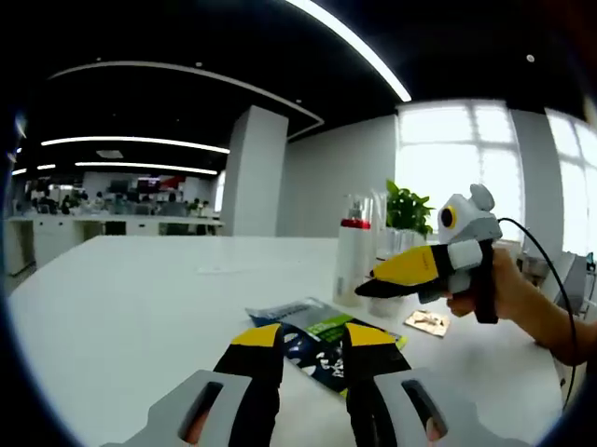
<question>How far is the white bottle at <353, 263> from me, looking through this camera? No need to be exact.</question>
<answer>approx. 0.3 m</answer>
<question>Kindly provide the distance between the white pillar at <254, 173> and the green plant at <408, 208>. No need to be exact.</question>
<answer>approx. 2.3 m</answer>
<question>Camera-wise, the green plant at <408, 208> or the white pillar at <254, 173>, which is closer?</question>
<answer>the green plant</answer>
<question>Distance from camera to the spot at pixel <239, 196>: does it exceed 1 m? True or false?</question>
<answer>true</answer>
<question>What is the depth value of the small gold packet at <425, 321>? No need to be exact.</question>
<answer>approx. 0.2 m</answer>
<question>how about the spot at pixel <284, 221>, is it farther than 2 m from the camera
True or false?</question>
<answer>true</answer>
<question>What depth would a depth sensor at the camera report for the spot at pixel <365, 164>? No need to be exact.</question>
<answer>approx. 2.6 m</answer>
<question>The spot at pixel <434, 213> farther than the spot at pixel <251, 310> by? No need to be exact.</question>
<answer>approx. 1.7 m</answer>
